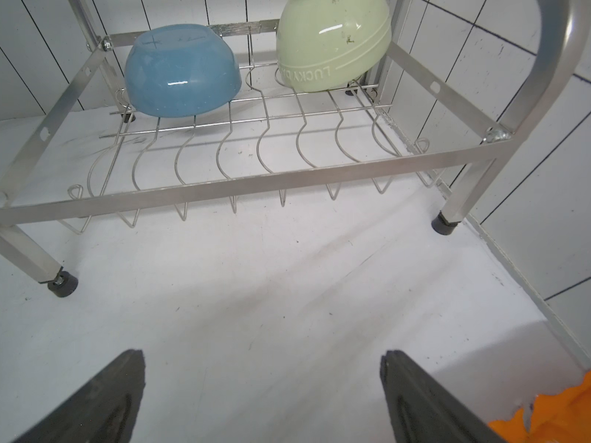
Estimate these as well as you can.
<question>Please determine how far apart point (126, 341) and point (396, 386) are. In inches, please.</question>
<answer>6.4 inches or so.</answer>
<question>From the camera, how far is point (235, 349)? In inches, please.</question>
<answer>Estimated at 6.3 inches.</answer>
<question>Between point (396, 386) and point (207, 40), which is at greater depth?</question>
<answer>Looks like point (207, 40).</answer>
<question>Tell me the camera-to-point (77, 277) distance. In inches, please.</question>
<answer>Approximately 7.0 inches.</answer>
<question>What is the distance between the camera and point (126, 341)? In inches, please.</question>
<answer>6.0 inches, roughly.</answer>
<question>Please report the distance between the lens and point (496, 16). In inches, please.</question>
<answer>10.0 inches from the camera.</answer>
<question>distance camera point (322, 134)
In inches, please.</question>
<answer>Somewhere near 12.2 inches.</answer>
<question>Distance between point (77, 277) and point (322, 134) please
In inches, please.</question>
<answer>Approximately 11.1 inches.</answer>
